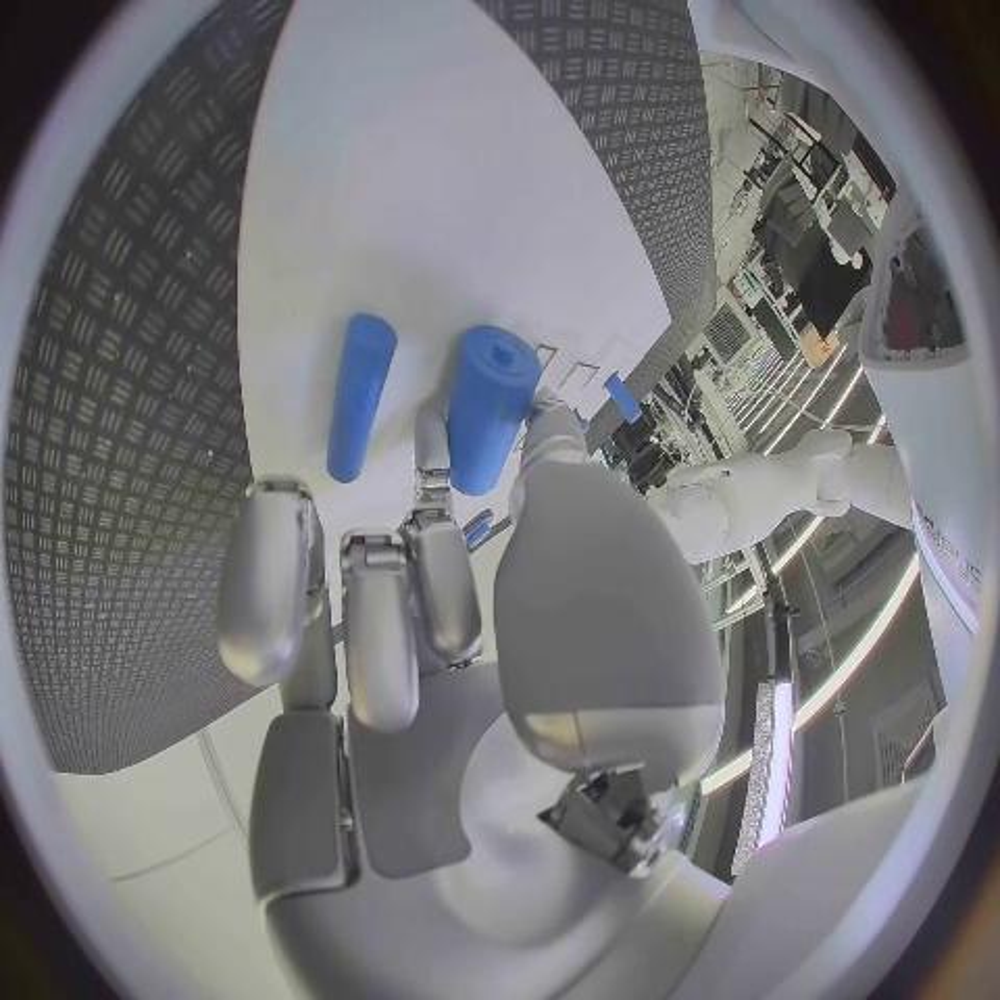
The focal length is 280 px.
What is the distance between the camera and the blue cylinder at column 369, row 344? 6.4 cm
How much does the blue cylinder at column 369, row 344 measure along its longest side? 4.8 cm
